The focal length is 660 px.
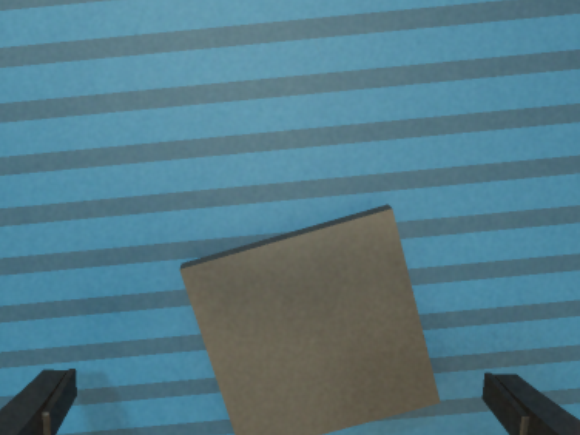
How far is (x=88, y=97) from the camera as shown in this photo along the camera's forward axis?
0.505 feet

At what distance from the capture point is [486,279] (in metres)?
0.17

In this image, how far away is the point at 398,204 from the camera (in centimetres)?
16.4

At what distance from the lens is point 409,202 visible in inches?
6.47

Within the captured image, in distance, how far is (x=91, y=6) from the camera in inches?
5.88

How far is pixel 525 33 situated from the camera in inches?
6.18

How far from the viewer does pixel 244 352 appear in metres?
0.17

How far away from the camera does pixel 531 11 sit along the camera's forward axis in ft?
0.51
